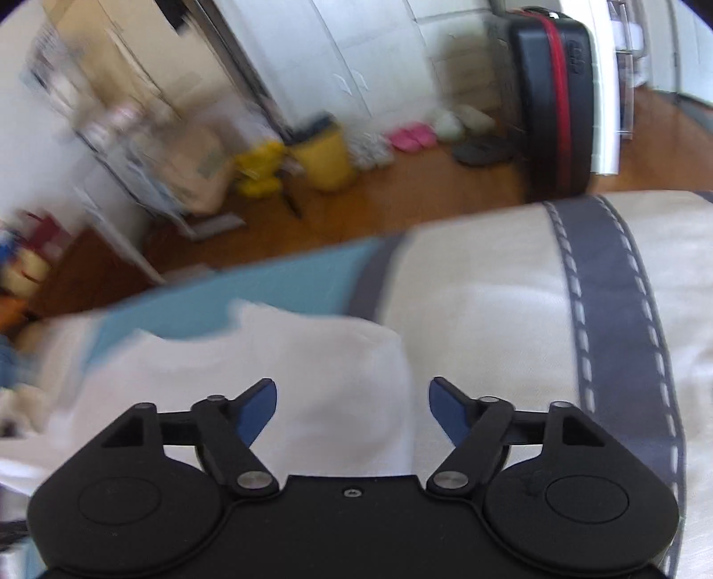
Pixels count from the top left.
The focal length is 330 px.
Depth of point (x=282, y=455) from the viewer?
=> It's roughly 18.2 cm from the lens.
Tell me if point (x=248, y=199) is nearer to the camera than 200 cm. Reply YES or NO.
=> YES.
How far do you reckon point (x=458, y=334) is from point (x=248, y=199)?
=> About 159.1 cm.
